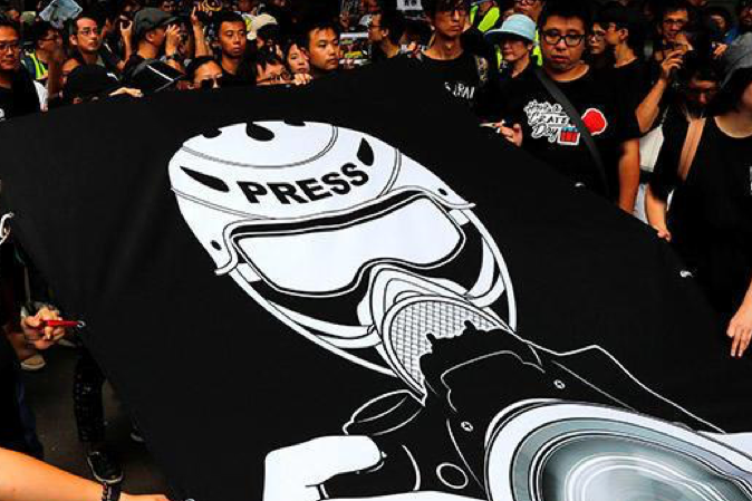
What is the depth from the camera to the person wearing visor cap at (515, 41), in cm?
437.5
